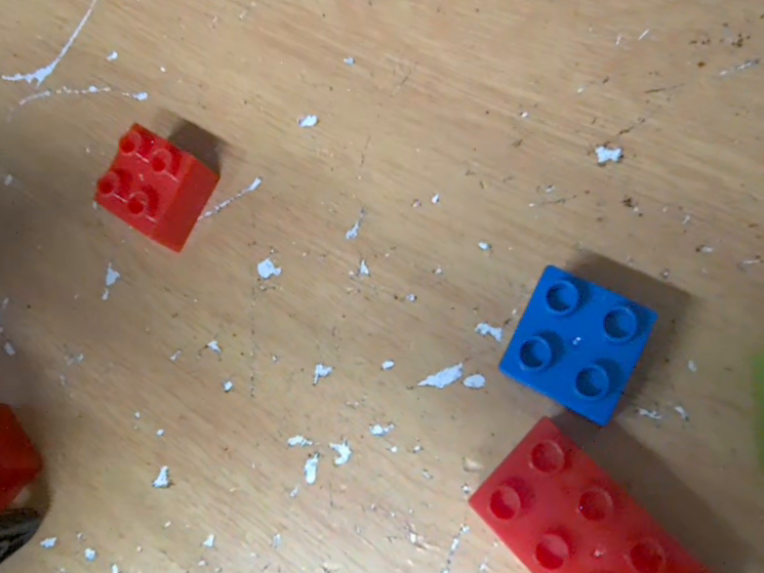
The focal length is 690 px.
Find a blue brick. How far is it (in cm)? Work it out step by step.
Location: (586, 330)
Edges: (551, 398), (605, 289)
Size in pixels = sqrt((605 - 551)^2 + (398 - 289)^2) = 122 px
True size ≈ 3.1 cm
Distance from the camera = focal length * true size / size in pixels = 690 * 3.1 / 122 = 17.5 cm
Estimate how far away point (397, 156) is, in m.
0.24
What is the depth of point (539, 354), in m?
0.19
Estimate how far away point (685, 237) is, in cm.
20.1
